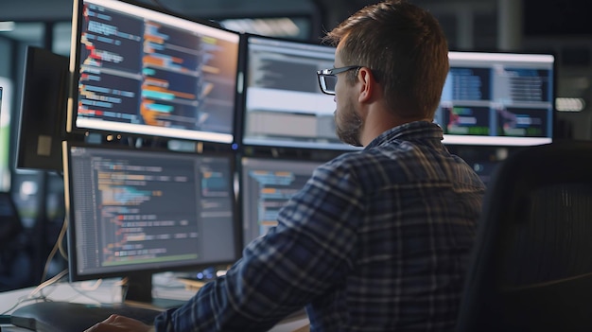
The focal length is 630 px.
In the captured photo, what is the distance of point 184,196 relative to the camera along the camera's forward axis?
5.26ft

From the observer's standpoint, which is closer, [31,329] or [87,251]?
[31,329]

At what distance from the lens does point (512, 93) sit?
2.05 metres

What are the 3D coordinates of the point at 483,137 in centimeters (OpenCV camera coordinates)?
(60, -9, 203)

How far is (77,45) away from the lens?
4.58 feet

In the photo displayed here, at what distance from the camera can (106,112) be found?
1478mm

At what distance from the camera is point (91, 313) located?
1234mm

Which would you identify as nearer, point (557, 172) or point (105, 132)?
point (557, 172)

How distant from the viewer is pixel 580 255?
0.90 m

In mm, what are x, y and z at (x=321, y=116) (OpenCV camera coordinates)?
(76, -150, 1932)

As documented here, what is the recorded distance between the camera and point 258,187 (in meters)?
1.81

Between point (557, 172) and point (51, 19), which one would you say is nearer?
point (557, 172)

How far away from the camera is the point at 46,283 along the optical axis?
5.16 ft

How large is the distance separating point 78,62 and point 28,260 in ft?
15.7

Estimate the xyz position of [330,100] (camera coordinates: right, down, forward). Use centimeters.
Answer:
(11, -20, 194)

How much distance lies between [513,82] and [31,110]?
1.44m

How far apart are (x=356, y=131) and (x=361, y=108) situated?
5 centimetres

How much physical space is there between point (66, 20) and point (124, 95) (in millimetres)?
6234

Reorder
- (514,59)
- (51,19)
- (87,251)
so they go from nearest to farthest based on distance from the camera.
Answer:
1. (87,251)
2. (514,59)
3. (51,19)

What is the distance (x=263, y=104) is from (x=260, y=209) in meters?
0.31

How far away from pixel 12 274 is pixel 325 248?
5.39 m

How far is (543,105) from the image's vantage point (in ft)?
6.79

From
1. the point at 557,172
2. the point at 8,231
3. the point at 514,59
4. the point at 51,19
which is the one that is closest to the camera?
the point at 557,172
